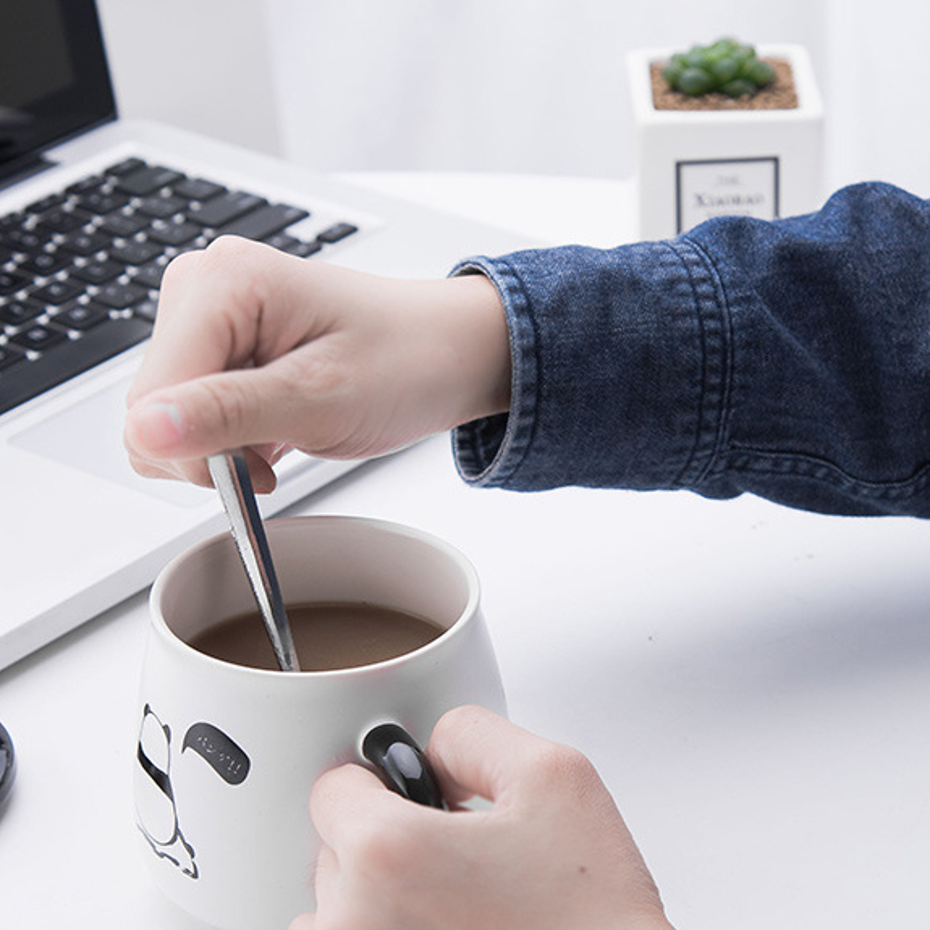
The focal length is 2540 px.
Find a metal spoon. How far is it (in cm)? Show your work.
Pixel: (254, 550)
Opposite edges: (224, 455), (290, 668)
Size in the image = √((290 − 224)² + (668 − 455)²) = 223 px
True size ≈ 5.9 cm
Distance from the camera = focal length × true size / size in the image = 2540 × 5.9 / 223 = 67.2 cm
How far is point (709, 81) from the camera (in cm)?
101.6
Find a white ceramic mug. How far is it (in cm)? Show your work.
Pixel: (287, 720)
Opposite edges: (160, 885), (413, 532)
Size in the image = √((413 − 160)² + (885 − 532)²) = 434 px
True size ≈ 11.1 cm
Distance from the camera = focal length × true size / size in the image = 2540 × 11.1 / 434 = 65.0 cm
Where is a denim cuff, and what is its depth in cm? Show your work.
Pixel: (605, 371)
Opposite edges: (505, 487), (702, 251)
Size in the image = √((702 − 505)² + (487 − 251)²) = 307 px
True size ≈ 9.4 cm
Distance from the camera = focal length × true size / size in the image = 2540 × 9.4 / 307 = 77.8 cm
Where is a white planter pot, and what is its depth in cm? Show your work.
Pixel: (725, 152)
Opposite edges: (638, 165), (820, 138)
Size in the image = √((820 − 638)² + (165 − 138)²) = 184 px
True size ≈ 7.3 cm
Distance from the camera = focal length × true size / size in the image = 2540 × 7.3 / 184 = 100.8 cm
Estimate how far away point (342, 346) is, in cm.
72.6
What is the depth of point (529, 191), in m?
1.144
